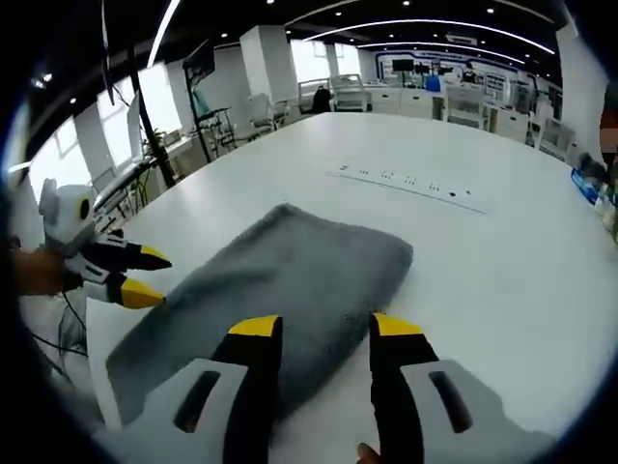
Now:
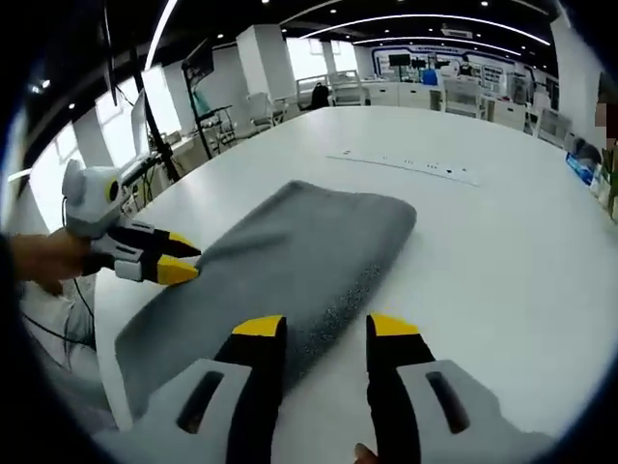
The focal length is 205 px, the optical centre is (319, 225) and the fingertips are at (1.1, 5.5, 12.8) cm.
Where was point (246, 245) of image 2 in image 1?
[231, 275]
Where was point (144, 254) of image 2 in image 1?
[110, 276]
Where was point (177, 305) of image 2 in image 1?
[167, 326]
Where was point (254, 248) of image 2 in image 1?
[240, 280]
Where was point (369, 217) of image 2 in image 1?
[362, 257]
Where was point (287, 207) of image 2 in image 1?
[276, 236]
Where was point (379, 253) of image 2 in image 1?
[373, 296]
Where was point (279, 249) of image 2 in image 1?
[267, 285]
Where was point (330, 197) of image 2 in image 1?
[323, 229]
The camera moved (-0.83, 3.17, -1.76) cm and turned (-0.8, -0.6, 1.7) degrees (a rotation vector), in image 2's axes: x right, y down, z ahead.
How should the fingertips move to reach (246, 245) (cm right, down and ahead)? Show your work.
Same point in image 1: (231, 275)
Lens distortion: too large to triangulate
Depth ≈ 19.9 cm
Right of the camera ≈ -7.4 cm
Down from the camera ≈ 2.0 cm
Offset = (right, down, depth) - fingertips = (-7.4, 2.0, 19.9) - (1.1, 5.5, 12.8) = (-8.5, -3.5, 7.1) cm
Between the fingers? no
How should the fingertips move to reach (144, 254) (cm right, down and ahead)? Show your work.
Same point in image 1: (110, 276)
Lens distortion: too large to triangulate
Depth ≈ 15.1 cm
Right of the camera ≈ -17.9 cm
Down from the camera ≈ 3.0 cm
Offset = (right, down, depth) - fingertips = (-17.9, 3.0, 15.1) - (1.1, 5.5, 12.8) = (-19.0, -2.5, 2.3) cm
Between the fingers? no
